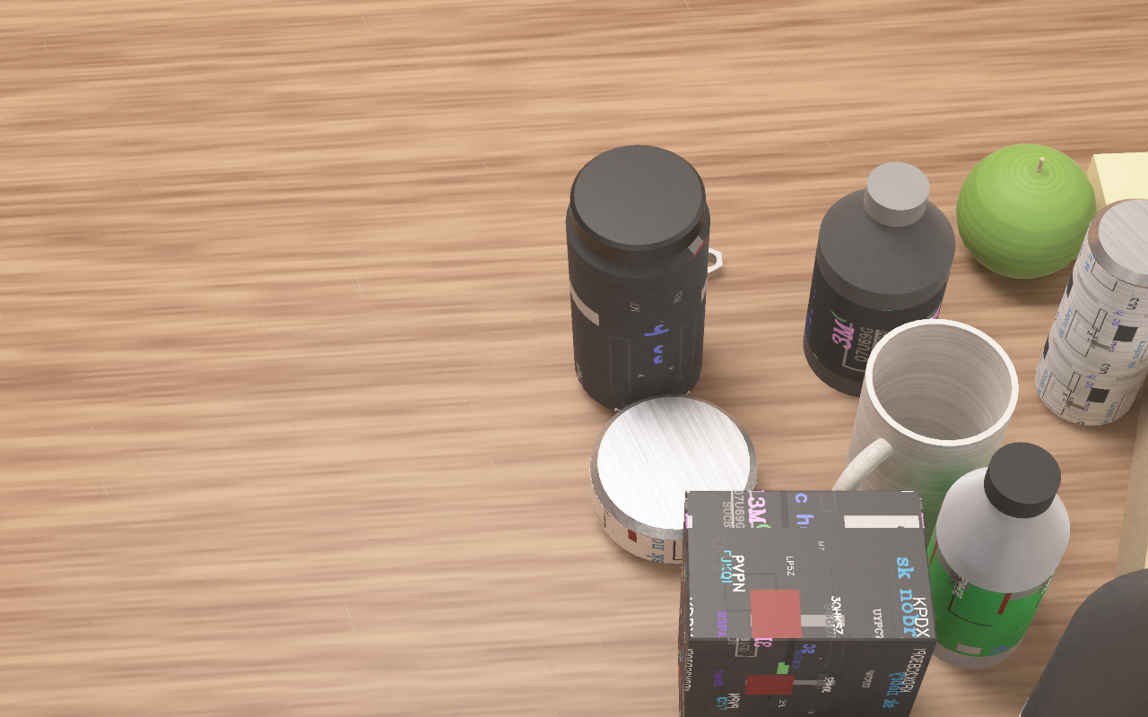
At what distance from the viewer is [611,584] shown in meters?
0.825

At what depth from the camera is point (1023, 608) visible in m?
0.740

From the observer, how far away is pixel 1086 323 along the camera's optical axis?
0.798 meters

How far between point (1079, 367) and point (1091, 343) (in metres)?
0.022

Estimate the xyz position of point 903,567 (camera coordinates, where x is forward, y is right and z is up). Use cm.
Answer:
(64.9, 13.1, -8.4)

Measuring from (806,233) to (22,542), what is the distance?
18.30 inches

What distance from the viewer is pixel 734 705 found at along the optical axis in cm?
69.3

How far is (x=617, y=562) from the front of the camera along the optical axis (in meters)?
0.832

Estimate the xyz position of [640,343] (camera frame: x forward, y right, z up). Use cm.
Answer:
(81.6, 3.3, 0.7)

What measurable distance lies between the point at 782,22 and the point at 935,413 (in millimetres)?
314

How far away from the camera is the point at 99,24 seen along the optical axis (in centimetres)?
105.6

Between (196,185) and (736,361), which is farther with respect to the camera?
(196,185)

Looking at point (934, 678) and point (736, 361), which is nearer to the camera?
point (934, 678)

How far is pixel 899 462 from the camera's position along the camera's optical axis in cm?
76.8

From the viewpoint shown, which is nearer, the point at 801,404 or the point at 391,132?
the point at 801,404

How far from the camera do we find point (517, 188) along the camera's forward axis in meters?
0.969

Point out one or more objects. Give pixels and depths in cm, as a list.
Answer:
- jar (638, 274): 76.9 cm
- bottle (874, 272): 79.8 cm

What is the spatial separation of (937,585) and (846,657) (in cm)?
12.1
